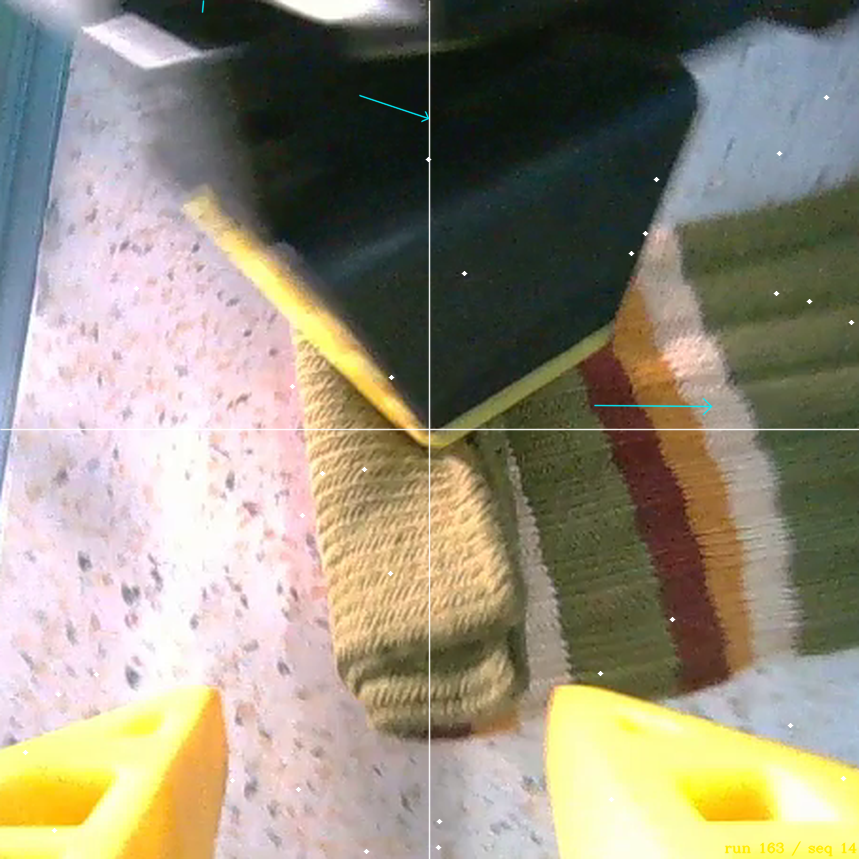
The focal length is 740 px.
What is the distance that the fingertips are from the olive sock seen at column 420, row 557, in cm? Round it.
3
